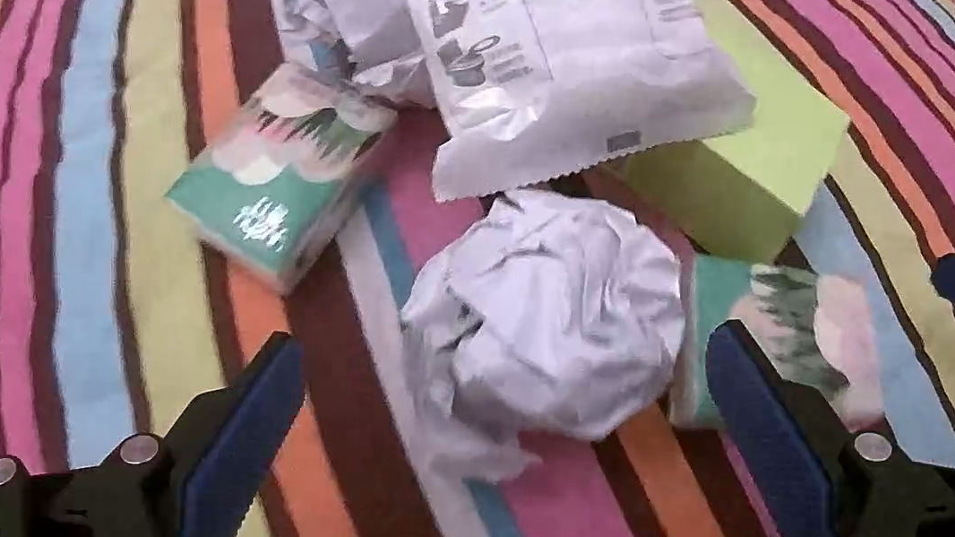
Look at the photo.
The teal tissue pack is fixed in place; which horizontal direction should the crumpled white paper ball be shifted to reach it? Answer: Left.
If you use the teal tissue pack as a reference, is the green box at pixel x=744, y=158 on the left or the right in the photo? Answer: Right.
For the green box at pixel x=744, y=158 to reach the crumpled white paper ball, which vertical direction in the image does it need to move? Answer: Down.
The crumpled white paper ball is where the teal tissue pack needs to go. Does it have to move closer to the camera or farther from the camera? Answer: Closer.
